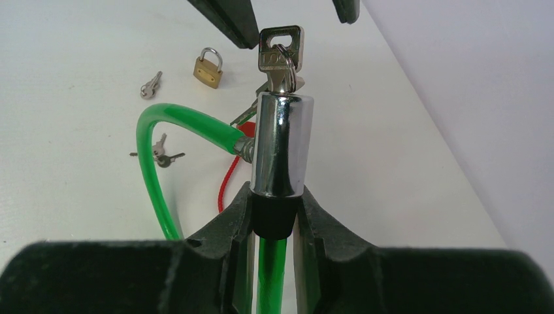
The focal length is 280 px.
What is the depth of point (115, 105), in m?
0.326
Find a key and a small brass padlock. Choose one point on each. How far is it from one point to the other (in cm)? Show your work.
Key: at (149, 88), depth ≈ 34.9 cm
Small brass padlock: at (208, 72), depth ≈ 37.1 cm
Difference across the image ≈ 7.4 cm
Depth difference = 37.1 - 34.9 = 2.2 cm
Total distance = √(difference across the image² + depth difference²) = √(7.4² + 2.2²) = 7.7 cm
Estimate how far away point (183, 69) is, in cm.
38.5
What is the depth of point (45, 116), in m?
0.292
